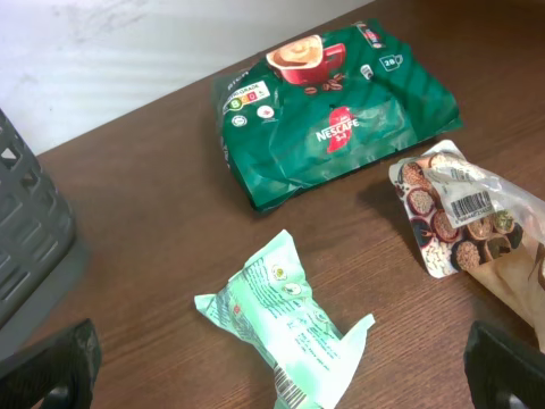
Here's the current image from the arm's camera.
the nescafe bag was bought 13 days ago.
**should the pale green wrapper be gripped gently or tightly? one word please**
gently

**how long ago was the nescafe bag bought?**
13 days ago

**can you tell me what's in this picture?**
a few food packets, including a dark green nescafe bag, a pale green one and one with grain pictures on it, are lying on a brown wooden surface with part of a grey basket at the left.

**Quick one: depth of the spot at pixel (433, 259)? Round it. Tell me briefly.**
Maybe 25 cm.

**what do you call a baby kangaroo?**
a joey

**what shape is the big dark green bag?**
it's roughly rectangular, like a soft pillow.

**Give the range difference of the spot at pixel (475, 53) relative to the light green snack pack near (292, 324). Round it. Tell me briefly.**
It's 22 cm deeper.

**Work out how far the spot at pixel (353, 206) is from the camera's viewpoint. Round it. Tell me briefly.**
The camera is 31 cm from the spot at pixel (353, 206).

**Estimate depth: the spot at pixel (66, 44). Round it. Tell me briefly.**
Its depth is about 50 cm.

